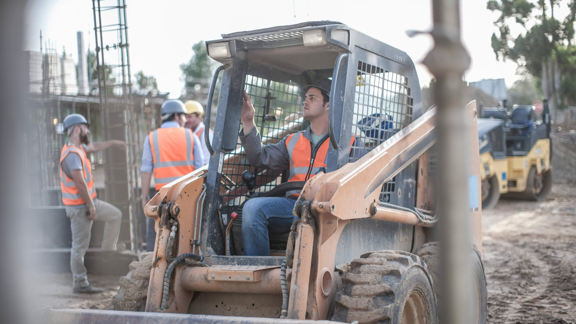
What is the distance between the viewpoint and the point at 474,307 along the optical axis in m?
4.05

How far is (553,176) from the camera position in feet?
64.5

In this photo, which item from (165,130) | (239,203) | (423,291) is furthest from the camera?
(165,130)

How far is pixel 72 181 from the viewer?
614 centimetres

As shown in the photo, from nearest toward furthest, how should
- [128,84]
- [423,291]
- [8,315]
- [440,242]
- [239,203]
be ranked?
1. [440,242]
2. [8,315]
3. [423,291]
4. [239,203]
5. [128,84]

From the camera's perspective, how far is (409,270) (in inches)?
121

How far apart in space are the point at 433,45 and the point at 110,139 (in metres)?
7.20

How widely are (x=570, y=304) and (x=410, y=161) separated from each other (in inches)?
119

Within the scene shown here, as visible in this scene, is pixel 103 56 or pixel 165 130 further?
pixel 103 56

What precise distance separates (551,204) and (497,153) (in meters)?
3.15

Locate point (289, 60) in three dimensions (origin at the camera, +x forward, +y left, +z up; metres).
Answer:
(4.33, -0.02, 0.91)

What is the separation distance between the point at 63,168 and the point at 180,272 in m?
3.52

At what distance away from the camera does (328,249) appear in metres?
2.94

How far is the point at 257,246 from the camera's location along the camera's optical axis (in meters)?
3.59

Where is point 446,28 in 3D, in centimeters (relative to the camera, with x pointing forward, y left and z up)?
(113, -37, 31)

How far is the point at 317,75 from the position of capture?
15.8 feet

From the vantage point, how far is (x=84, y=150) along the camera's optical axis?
7.01 metres

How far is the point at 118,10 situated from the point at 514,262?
7168mm

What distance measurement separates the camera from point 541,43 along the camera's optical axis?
1355 centimetres

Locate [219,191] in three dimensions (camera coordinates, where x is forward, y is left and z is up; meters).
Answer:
(3.84, 0.55, -0.23)

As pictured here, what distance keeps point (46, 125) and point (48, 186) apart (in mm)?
1375

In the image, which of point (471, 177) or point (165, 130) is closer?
point (471, 177)

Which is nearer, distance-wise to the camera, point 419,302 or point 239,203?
point 419,302
